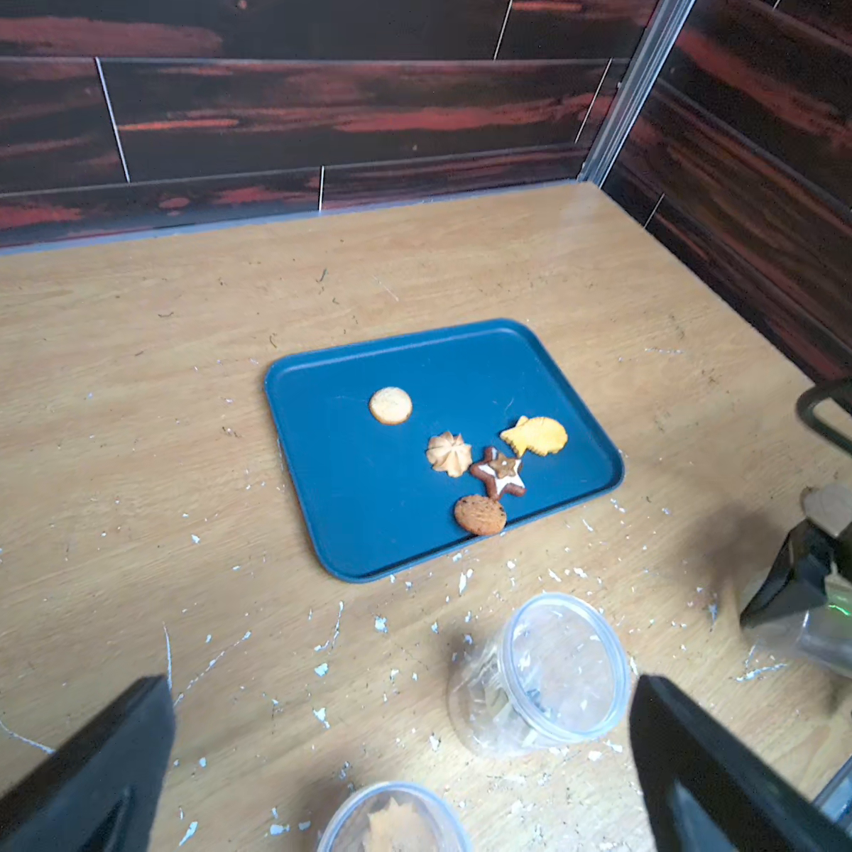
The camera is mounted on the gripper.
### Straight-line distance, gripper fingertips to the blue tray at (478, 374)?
43.1 centimetres

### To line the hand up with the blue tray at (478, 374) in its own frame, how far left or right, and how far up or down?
9.0 centimetres right and 9.0 centimetres down

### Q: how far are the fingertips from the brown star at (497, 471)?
34.1 centimetres

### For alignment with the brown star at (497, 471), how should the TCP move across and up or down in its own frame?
9.2 centimetres right and 13.3 centimetres down

